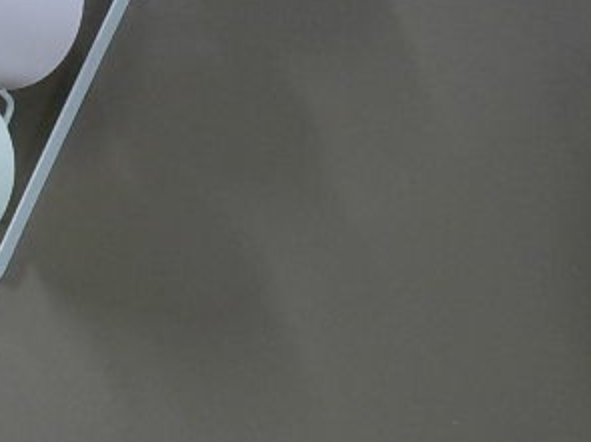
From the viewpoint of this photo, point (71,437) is 43 centimeters away.
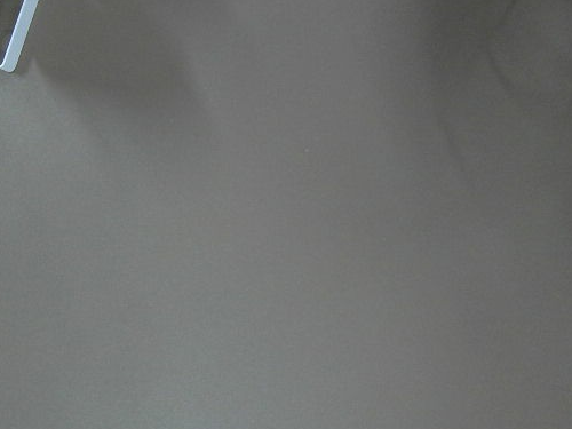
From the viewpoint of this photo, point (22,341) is 40 centimeters away.
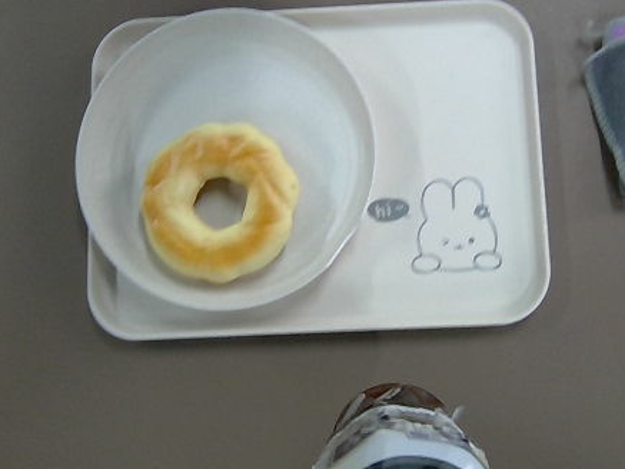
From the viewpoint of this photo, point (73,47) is 49 centimeters away.
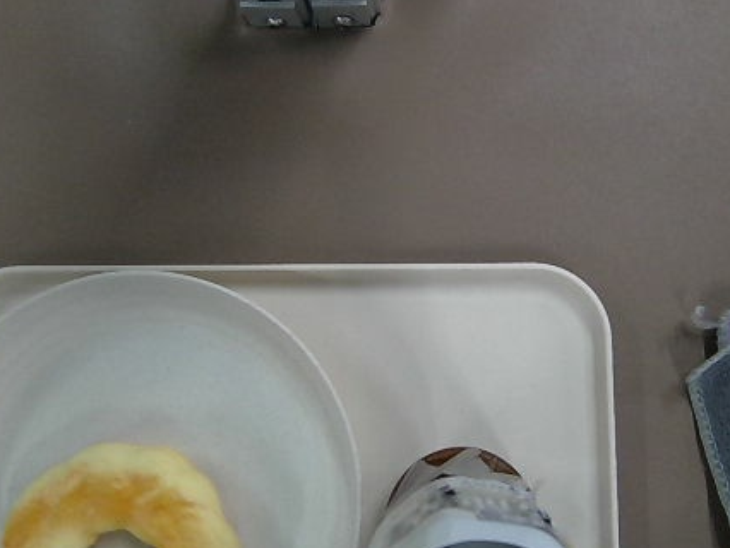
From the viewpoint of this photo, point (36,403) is 38 centimeters away.
